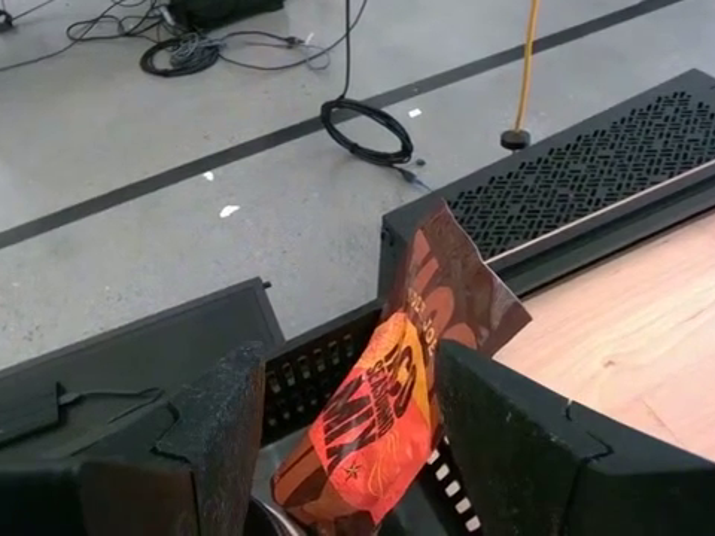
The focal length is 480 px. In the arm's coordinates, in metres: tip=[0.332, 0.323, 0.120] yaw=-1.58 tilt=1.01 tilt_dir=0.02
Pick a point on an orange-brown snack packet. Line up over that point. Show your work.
Orange-brown snack packet: at (379, 395)
Where the gripper would land: (342, 449)
Gap right in the picture ≈ 0.014 m
Gap up in the picture ≈ 0.016 m
Picture right, in the arm's axes = (cos(yaw), sin(yaw)) = (cos(-1.58), sin(-1.58)) = (-0.009, -1.000)
Picture up, in the arm's axes = (-sin(yaw), cos(yaw)) = (1.000, -0.009)
Move = gap right × picture right + gap up × picture up = 0.014 × (-0.009, -1.000) + 0.016 × (1.000, -0.009) = (0.016, -0.014) m
New position = tip + move = (0.332, 0.323) + (0.016, -0.014) = (0.348, 0.309) m
Distance to move = √(0.016² + (-0.014)²) = 0.021 m
Lined up before moving (within 0.02 m)? 0.021 ≥ 0.02, so no
